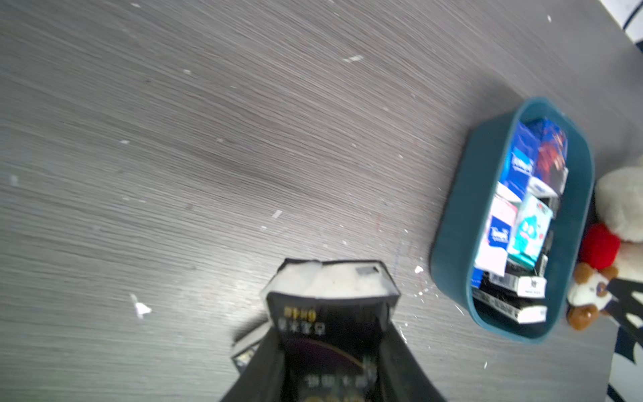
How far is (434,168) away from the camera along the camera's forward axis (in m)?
0.281

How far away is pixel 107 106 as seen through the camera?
0.173 metres

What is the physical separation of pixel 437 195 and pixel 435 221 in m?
0.031

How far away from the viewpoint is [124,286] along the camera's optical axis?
17.9 centimetres

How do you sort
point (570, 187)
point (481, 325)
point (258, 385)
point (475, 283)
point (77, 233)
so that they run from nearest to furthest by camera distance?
point (258, 385)
point (77, 233)
point (481, 325)
point (475, 283)
point (570, 187)

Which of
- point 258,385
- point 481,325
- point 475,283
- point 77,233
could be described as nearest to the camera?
point 258,385

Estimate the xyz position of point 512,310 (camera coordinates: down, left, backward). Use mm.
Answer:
(120, -203, -246)

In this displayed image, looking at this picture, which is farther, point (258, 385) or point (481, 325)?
point (481, 325)

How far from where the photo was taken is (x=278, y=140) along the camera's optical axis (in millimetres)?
216

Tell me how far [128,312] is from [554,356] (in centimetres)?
59.5

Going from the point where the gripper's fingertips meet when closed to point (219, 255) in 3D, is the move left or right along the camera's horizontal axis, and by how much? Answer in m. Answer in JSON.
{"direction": "left", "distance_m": 0.096}

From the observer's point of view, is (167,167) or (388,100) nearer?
(167,167)

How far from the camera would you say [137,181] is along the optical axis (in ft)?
0.592

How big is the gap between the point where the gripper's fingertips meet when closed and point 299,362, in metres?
0.030

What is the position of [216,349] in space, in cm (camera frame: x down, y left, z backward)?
(13.1, 9.9, -20.2)

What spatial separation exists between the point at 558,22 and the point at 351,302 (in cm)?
55.8

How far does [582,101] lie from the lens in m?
0.388

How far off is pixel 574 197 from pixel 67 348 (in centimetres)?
52.8

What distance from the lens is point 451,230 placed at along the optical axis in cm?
25.5

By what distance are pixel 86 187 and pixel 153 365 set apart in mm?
144

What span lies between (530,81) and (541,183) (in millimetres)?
183

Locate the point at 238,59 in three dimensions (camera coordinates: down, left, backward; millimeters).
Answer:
(-114, 80, -203)

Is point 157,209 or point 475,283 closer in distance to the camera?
point 157,209

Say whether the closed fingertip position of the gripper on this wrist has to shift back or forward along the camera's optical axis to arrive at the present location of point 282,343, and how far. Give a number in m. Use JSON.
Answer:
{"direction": "back", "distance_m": 0.027}

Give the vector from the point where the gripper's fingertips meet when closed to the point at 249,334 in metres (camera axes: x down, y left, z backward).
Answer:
(0.073, 0.072, -0.115)

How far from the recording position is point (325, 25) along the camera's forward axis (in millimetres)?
230

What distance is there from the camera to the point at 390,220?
26.0 centimetres
